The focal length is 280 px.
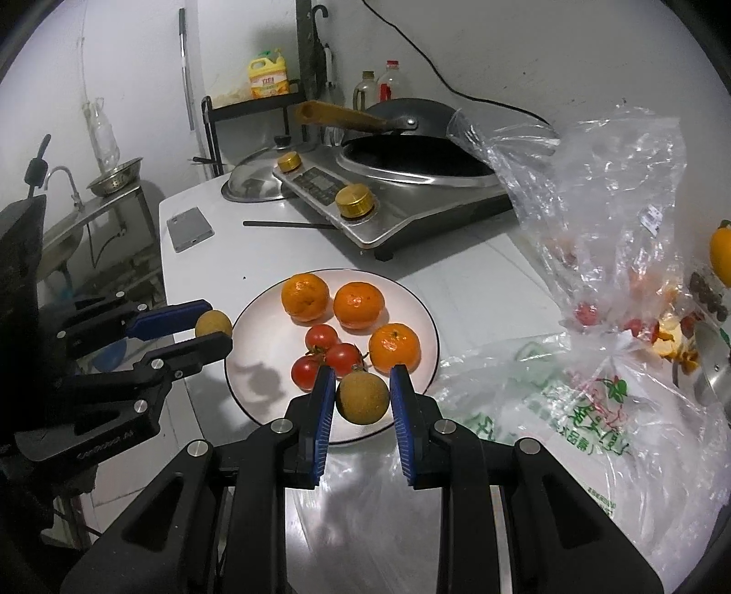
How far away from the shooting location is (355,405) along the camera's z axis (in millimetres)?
108

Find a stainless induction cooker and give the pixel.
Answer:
(392, 201)

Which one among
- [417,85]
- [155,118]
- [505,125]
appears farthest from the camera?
[155,118]

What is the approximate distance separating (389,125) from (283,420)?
1.439 ft

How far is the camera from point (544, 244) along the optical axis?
0.305 metres

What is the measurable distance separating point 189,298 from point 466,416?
334 mm

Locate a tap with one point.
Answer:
(76, 197)

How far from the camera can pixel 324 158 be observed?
0.434m

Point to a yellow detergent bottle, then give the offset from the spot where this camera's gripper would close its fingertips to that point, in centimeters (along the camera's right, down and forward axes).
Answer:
[268,76], offset (-34.1, -84.9, 61.9)

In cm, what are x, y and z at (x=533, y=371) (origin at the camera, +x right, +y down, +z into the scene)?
(14.7, 6.2, 20.2)

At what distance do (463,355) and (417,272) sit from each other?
0.134 m

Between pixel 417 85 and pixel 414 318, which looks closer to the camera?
pixel 414 318

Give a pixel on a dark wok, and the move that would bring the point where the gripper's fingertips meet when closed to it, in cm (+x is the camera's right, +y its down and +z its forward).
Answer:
[411,133], offset (8.1, -30.9, 27.3)

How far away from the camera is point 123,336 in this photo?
0.430ft

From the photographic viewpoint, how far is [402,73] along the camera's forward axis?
0.580m

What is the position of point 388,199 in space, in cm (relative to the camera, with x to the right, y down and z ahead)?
(3.0, -11.2, 30.6)

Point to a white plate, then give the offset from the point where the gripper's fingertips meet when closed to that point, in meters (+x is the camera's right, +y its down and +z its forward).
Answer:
[256, 338], offset (-0.098, 0.000, 0.116)

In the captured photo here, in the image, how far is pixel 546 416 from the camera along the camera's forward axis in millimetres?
188

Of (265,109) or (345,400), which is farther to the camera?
(265,109)

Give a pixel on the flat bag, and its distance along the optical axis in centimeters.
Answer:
[589, 411], 17.8 centimeters

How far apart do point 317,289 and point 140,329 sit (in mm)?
153

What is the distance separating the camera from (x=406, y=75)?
603mm

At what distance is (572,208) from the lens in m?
0.233
